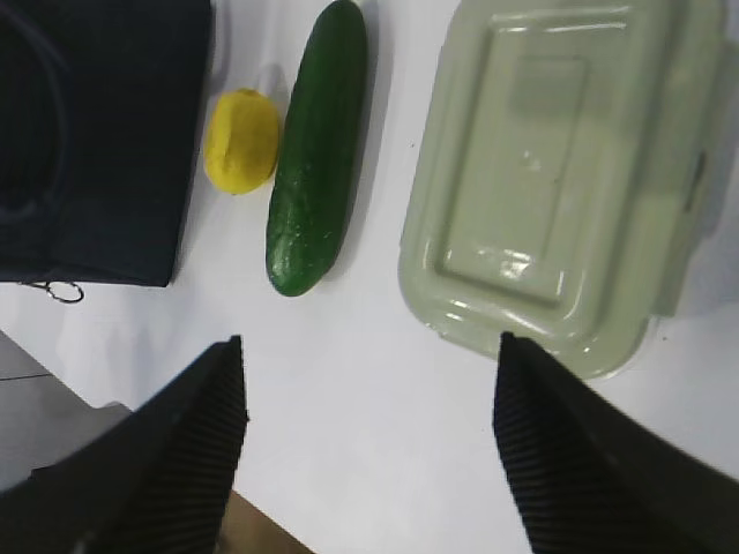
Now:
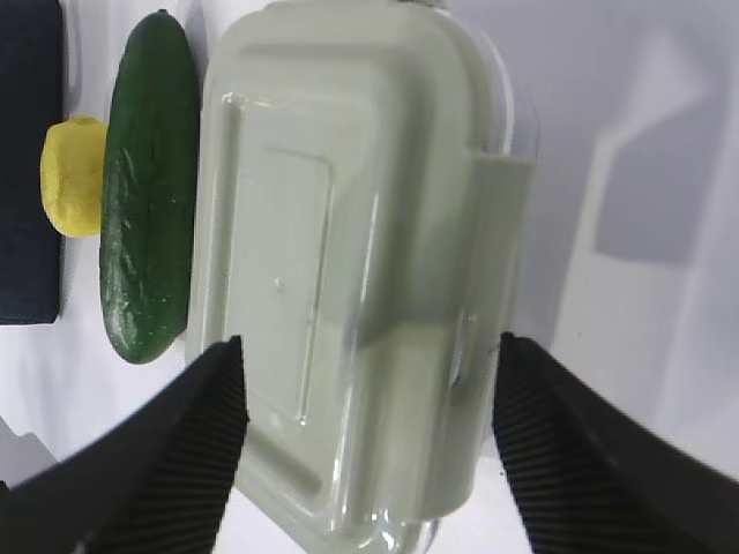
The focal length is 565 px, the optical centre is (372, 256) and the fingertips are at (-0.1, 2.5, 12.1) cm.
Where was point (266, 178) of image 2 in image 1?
[518, 80]
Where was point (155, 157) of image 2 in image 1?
[337, 114]
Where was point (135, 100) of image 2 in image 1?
[324, 67]
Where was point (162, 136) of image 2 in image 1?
[344, 97]
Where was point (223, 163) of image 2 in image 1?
[474, 73]
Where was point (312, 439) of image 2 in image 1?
[553, 270]
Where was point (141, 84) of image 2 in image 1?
[332, 52]
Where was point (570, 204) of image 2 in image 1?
out of view
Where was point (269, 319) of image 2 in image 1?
[513, 187]
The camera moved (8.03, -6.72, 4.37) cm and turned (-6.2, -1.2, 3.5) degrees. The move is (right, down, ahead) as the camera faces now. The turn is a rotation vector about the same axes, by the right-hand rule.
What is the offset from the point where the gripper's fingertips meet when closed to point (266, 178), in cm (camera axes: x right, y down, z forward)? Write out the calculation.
Same point in image 1: (518, 80)
Lens distortion: small
Corrected for the turn = (518, 80) rotated by (6.2, 1.2, -3.5) degrees = (524, 0)
Parallax in x = 524 - 266 = 258 px
Pixels from centre = 524 - 372 = 152 px
Depth = (focal length * move right - pixels from centre * move ahead) / parallax = (565 * 8.03 - 152 * 4.37) / 258 = (4536.95 - 664.24) / 258 = 3872.71 / 258 = 15.0 cm
Right of the camera = (x - centre x) * depth / focal length = (266 - 372) * 15.0 / 565 = -2.8 cm
Down from the camera = (y - centre y) * depth / focal length = (178 - 256) * 15.0 / 565 = -2.1 cm
Offset = (right, down, depth) - fingertips = (-2.8, -2.1, 15.0) - (-0.1, 2.5, 12.1) = (-2.7, -4.6, 2.9) cm
If I closed now, would that point be between the fingertips? no
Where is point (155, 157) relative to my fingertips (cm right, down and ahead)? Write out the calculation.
Same point in image 1: (337, 114)
Lens distortion: small
Corrected for the turn = (337, 114) rotated by (6.2, 1.2, -3.5) degrees = (337, 49)
Parallax in x = 337 - 155 = 182 px
Pixels from centre = 337 - 372 = -35 px
Depth = (focal length * move right - pixels from centre * move ahead) / parallax = (565 * 8.03 - (-35) * 4.37) / 182 = (4536.95 - (-152.95)) / 182 = 4689.9 / 182 = 25.8 cm
Right of the camera = (x - centre x) * depth / focal length = (155 - 372) * 25.8 / 565 = -9.9 cm
Down from the camera = (y - centre y) * depth / focal length = (157 - 256) * 25.8 / 565 = -4.5 cm
Offset = (right, down, depth) - fingertips = (-9.9, -4.5, 25.8) - (-0.1, 2.5, 12.1) = (-9.8, -7.0, 13.7) cm
If I closed now, would that point be between the fingertips? no
